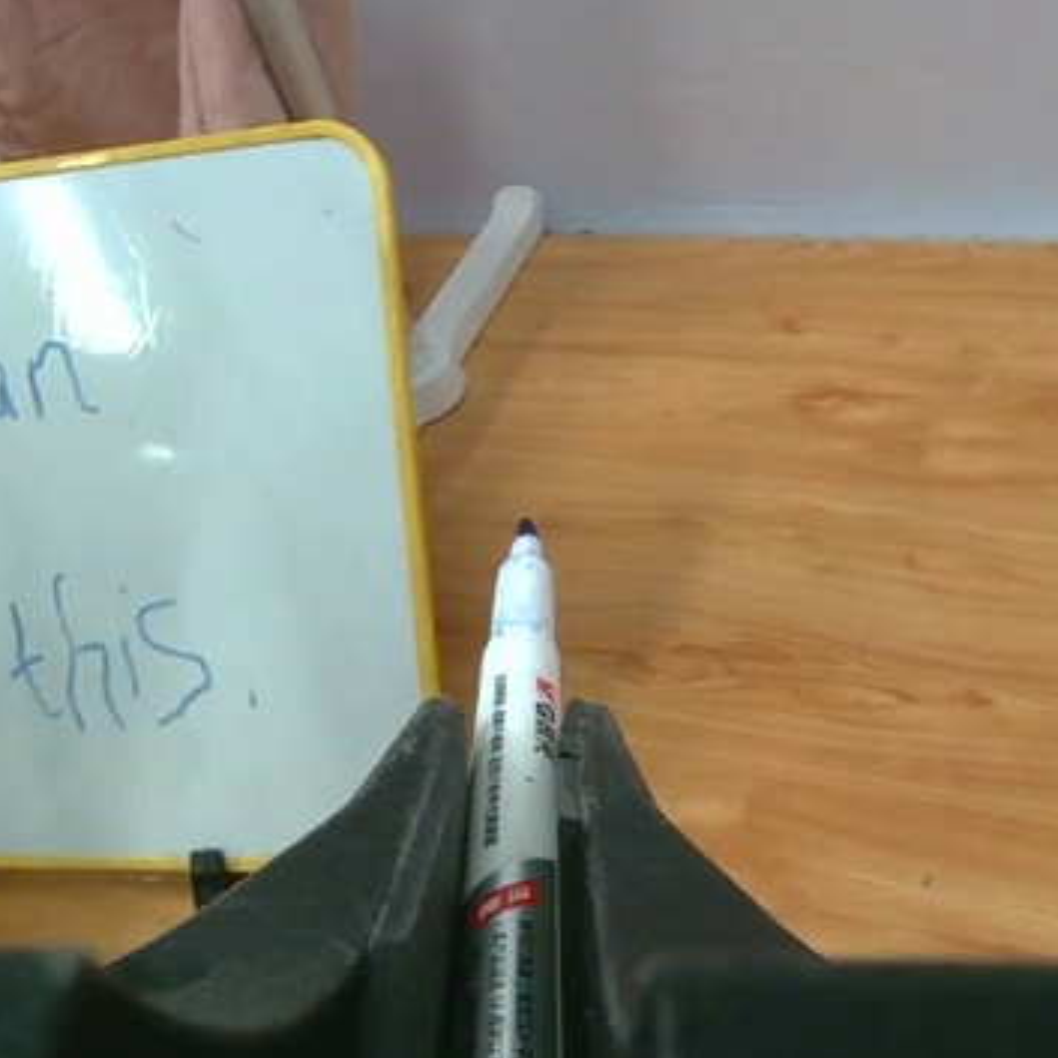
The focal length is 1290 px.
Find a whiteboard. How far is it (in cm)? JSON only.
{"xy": [67, 493], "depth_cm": 49.9}
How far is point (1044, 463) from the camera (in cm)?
61.4
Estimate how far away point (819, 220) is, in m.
0.79
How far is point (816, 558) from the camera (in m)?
0.60
